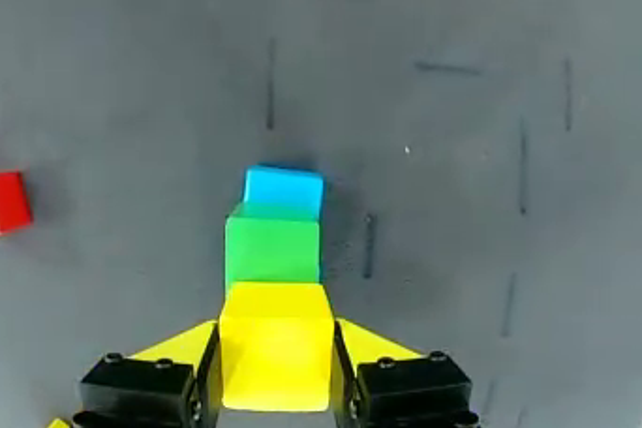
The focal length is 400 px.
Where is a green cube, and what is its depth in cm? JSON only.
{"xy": [271, 243], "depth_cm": 12.4}
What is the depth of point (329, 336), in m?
0.09
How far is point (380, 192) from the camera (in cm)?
18.1
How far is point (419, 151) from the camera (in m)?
0.18
